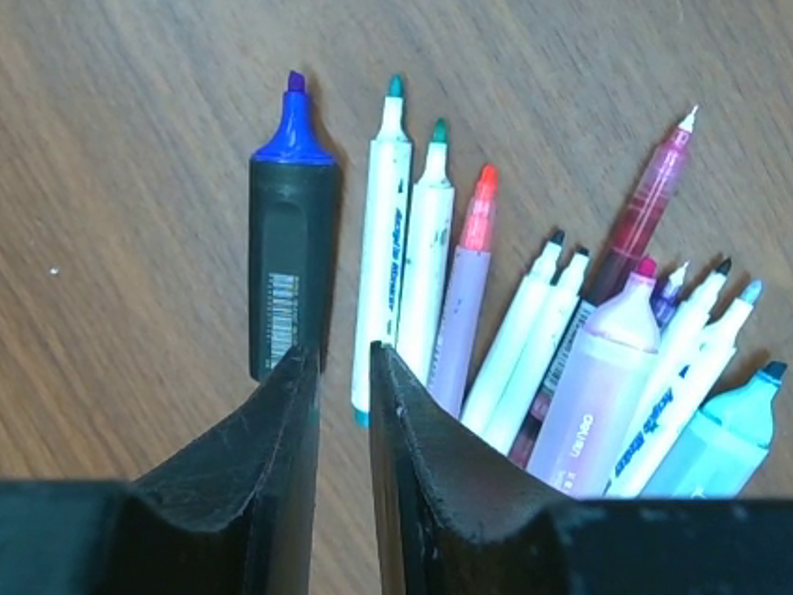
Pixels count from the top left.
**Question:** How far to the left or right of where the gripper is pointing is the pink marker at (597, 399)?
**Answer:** That's 0.074 metres to the right.

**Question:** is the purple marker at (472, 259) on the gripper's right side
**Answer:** Yes

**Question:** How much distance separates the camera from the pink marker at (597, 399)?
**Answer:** The pink marker at (597, 399) sits about 0.212 metres away.

